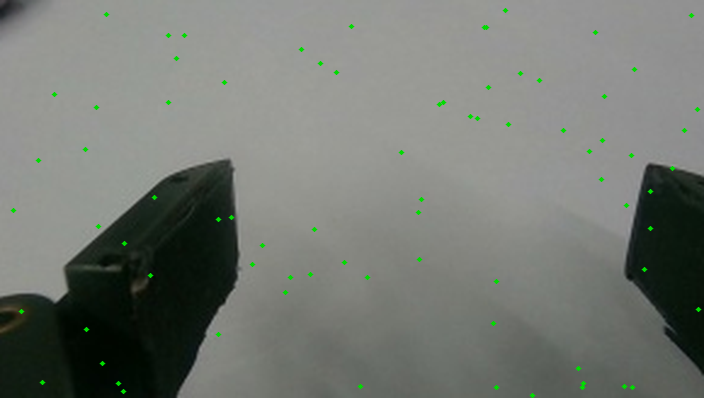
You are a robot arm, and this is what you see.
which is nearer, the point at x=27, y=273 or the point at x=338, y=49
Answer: the point at x=27, y=273
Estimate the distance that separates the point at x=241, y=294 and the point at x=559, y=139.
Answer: approx. 10.7 centimeters
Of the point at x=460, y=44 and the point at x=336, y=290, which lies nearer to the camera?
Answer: the point at x=336, y=290
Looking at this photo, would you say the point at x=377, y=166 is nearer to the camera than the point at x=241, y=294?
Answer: no
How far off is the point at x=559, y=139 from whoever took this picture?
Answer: approx. 16.4 centimeters
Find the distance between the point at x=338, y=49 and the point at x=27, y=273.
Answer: approx. 12.5 centimeters
